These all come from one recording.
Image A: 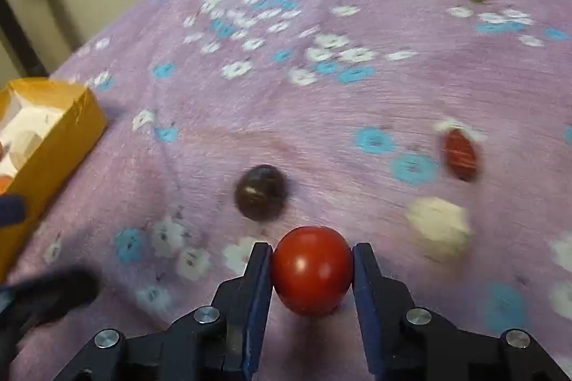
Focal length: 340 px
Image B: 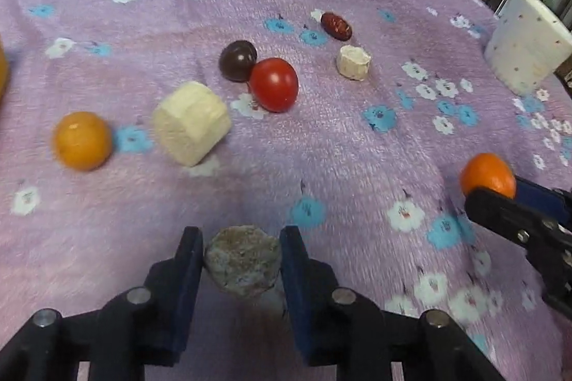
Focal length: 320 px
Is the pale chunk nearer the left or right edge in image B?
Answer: left
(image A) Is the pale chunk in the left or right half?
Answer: right
